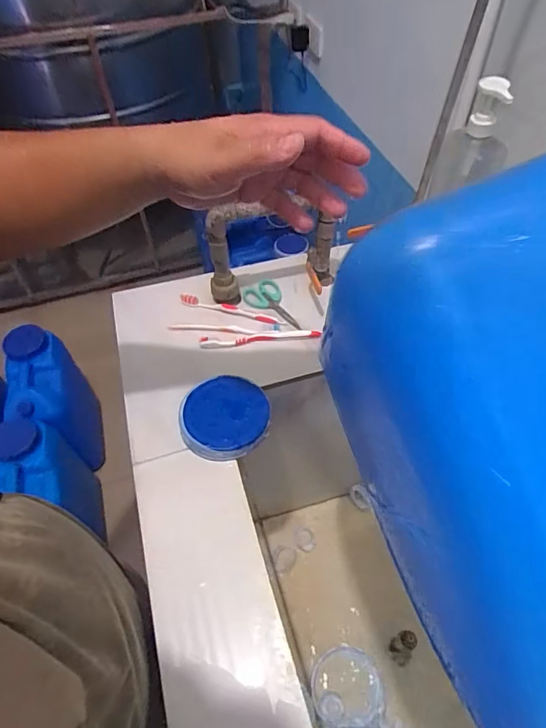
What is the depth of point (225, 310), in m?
0.716
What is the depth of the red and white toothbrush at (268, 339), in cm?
69.0
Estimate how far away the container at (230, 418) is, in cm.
60.0
